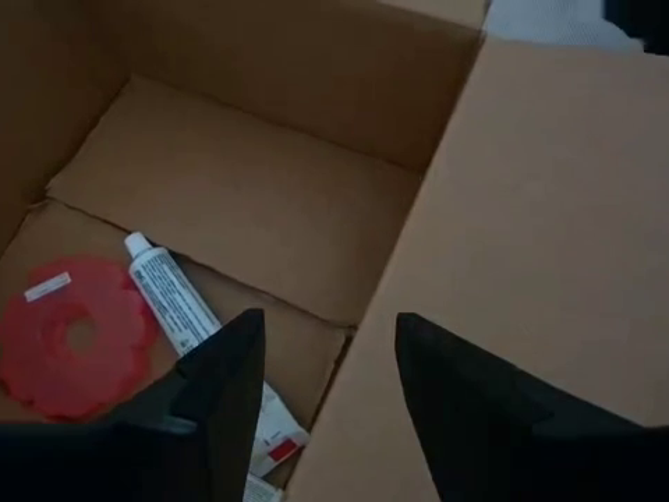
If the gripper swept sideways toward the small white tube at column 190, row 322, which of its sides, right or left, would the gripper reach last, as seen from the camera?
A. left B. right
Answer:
A
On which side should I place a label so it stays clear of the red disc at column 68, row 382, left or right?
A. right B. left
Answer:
A
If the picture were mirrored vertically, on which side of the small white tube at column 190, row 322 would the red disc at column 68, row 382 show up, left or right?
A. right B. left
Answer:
B
